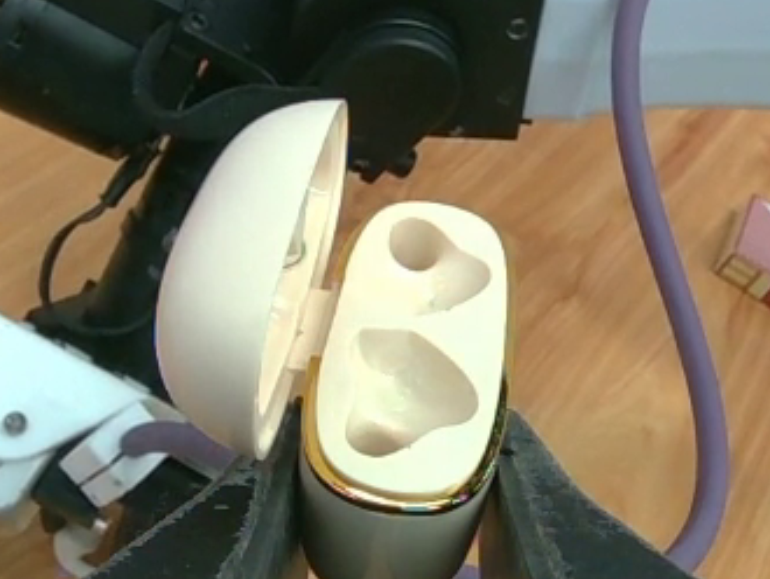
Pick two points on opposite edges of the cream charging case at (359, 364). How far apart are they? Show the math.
Real size ≈ 4.3 cm
Edge pixels: (185, 219), (491, 475)
Apparent size = √((491 − 185)² + (475 − 219)²) = 399 px
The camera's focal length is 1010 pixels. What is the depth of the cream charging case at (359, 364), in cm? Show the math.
Distance = focal length × real size ÷ apparent size = 1010 × 4.3 ÷ 399 = 10.9 cm
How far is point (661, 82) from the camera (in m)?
0.281
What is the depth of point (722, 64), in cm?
27.7
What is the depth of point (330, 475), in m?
0.105
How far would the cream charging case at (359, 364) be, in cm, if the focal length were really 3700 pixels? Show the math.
Distance = focal length × real size ÷ apparent size = 3700 × 4.3 ÷ 399 = 39.9 cm
